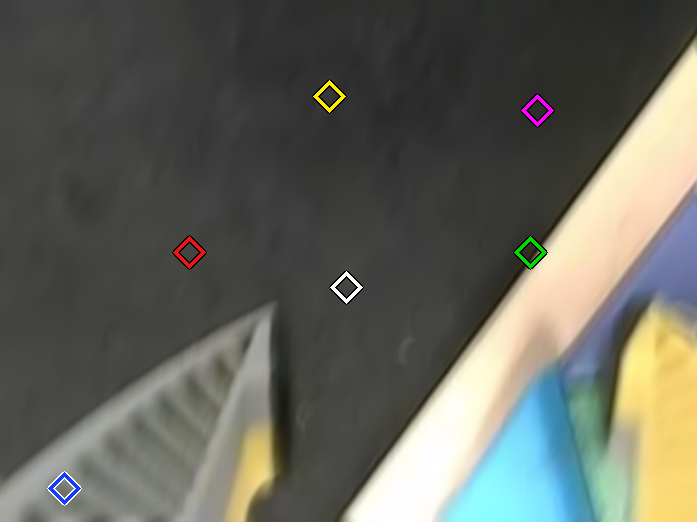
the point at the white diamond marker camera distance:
0.146m
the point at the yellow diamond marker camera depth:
0.141m
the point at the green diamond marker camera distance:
0.139m
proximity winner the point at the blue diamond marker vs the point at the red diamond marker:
the point at the blue diamond marker
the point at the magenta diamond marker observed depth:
0.134m
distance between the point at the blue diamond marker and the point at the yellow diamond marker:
0.065m
